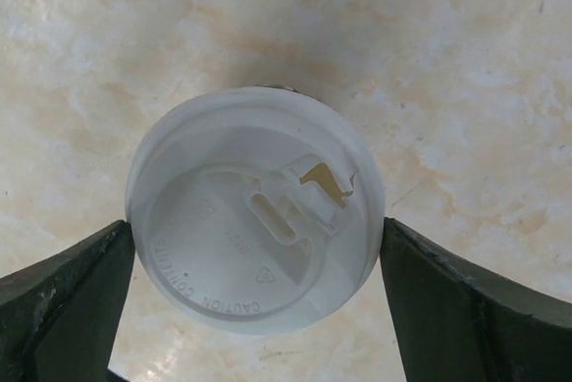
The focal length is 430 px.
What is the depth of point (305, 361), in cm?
30.4
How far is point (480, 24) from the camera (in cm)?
22.3
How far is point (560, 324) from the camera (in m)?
0.063
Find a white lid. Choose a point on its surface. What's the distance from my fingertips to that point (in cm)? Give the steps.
Where the fingertips would meet: pixel (257, 227), depth ~ 14.9 cm
White lid: pixel (255, 192), depth ~ 12.8 cm
Ahead = object depth - fingertip depth = 12.8 - 14.9 = -2.1 cm
Right of the fingertips ~ 0.0 cm
Down from the fingertips ~ -1.3 cm
Total distance = sqrt(ahead**2 + right**2 + down**2) = sqrt((-2.1)**2 + 0.0**2 + (-1.3)**2) = 2.5 cm
